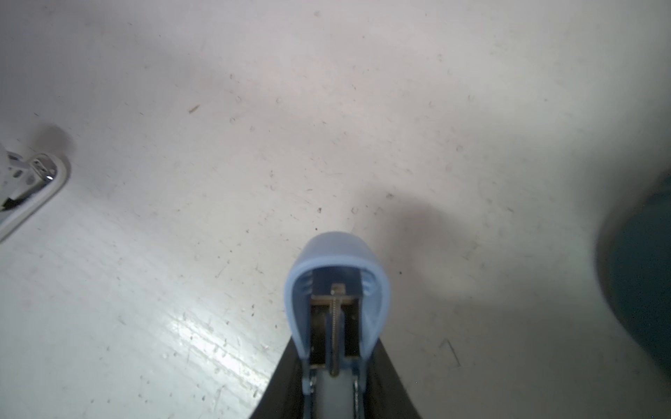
Is the surface at (475, 142) less than 65 mm away from where the picture was taken?
A: Yes
B: No
-> B
Of the surface at (277, 70) and the surface at (535, 153), which is a longer way from the camera?
A: the surface at (277, 70)
B: the surface at (535, 153)
-> A
distance camera the surface at (582, 64)
A: 588 mm
B: 296 mm
C: 149 mm
D: 75 mm
-> C
For this image, determine the depth of the surface at (556, 312).
A: 118 mm
B: 206 mm
-> A
Range to the surface at (356, 166)?
A: 76 mm
B: 141 mm
-> B
dist the surface at (556, 312) to the surface at (356, 166)?
A: 248 mm
B: 124 mm
-> B
I'd like the distance from the camera to the surface at (346, 51).
A: 445 mm
B: 743 mm
C: 159 mm
D: 266 mm
-> C
